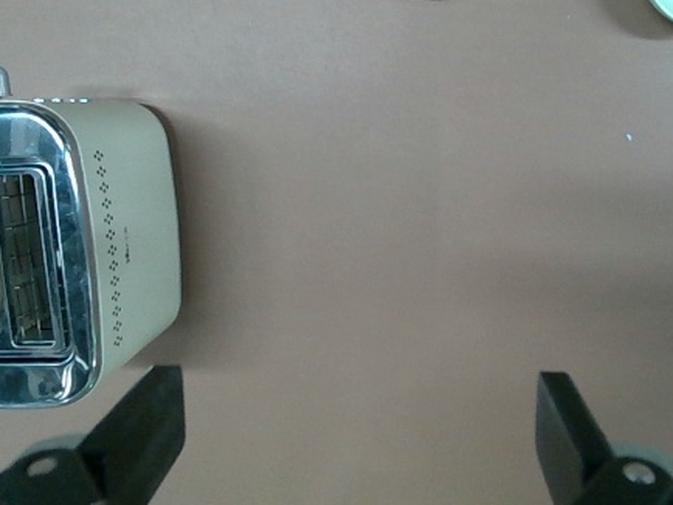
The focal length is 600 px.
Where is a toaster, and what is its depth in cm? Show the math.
Position in the image: (64, 177)
Opposite edges: (30, 100), (50, 406)
Apparent size = sqrt((50 - 30)^2 + (406 - 100)^2) = 307 px
Physical size: about 25.8 cm
Depth = focal length * physical size / apparent size = 600 * 25.8 / 307 = 50.4 cm
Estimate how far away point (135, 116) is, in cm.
58.1
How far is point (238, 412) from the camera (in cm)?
66.7
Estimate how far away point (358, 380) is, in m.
0.65
